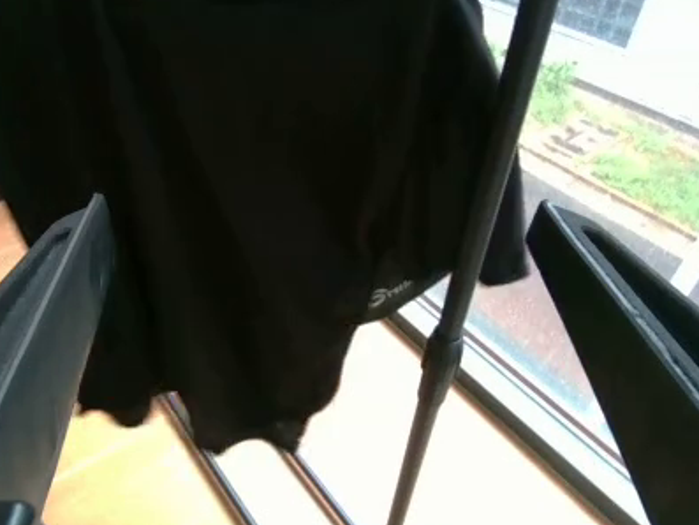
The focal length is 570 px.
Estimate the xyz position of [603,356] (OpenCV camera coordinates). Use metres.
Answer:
(0.052, 0.019, 0.125)

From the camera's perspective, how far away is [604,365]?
0.125 meters

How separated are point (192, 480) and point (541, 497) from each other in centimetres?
71.2

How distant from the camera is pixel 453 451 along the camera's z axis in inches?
49.76

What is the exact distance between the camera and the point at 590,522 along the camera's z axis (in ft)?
3.892

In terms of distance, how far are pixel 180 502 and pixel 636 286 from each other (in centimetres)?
117.4

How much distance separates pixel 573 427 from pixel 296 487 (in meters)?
0.607

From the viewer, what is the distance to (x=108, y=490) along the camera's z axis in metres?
1.109

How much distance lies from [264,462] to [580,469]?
0.645 m

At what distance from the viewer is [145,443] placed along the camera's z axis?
46.85 inches

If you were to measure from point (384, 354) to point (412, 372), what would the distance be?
80mm

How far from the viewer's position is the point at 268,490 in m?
1.165

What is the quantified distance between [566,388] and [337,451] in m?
0.529

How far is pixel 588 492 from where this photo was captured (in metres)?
1.209

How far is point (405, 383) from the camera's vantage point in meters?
1.374

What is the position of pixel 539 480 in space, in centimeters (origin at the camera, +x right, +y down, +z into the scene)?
(38.5, 45.0, 123.7)

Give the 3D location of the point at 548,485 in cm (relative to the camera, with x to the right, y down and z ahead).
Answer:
(40.0, 45.8, 123.0)

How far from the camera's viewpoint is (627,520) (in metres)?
1.162
